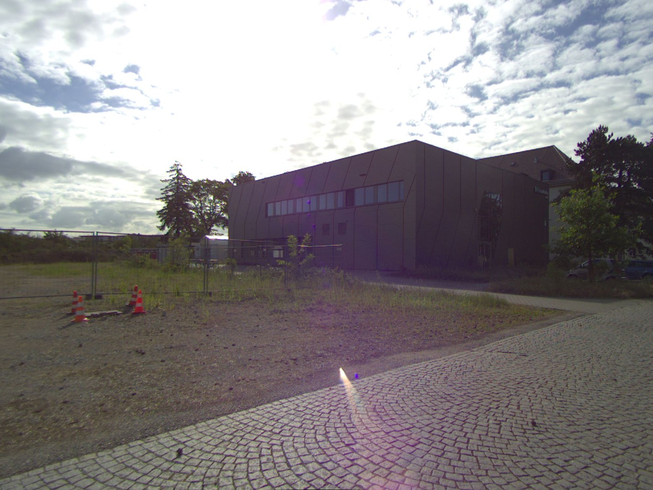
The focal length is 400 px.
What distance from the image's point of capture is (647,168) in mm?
49553

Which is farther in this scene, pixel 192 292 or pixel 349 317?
pixel 192 292

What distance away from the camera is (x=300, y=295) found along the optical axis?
13.6 meters

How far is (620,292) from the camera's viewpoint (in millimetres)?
16753

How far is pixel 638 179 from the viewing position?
163ft

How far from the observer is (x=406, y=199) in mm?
31973

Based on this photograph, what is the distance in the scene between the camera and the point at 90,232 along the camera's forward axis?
12.1 m

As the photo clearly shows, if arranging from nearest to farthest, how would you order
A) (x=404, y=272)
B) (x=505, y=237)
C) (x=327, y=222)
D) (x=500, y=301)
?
(x=500, y=301) → (x=404, y=272) → (x=327, y=222) → (x=505, y=237)

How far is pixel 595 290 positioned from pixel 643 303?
382 cm

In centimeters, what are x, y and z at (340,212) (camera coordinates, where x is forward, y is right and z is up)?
(3769, 127, 289)

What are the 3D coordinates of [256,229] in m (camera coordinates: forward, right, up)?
(48.47, -8.40, 1.79)

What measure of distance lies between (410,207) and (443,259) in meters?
5.04

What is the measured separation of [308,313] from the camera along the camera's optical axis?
984 centimetres

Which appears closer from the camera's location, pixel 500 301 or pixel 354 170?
pixel 500 301

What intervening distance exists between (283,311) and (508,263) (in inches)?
924

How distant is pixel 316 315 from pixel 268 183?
3855cm

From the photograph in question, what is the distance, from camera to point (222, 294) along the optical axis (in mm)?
12910

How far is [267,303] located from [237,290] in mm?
4115

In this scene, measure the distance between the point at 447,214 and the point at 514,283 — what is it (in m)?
18.1

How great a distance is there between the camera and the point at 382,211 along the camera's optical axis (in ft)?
110

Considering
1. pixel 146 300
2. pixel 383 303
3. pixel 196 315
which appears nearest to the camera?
pixel 196 315

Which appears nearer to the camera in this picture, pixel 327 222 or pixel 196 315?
pixel 196 315

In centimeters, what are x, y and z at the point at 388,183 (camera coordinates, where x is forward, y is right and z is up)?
(3595, 552, 530)
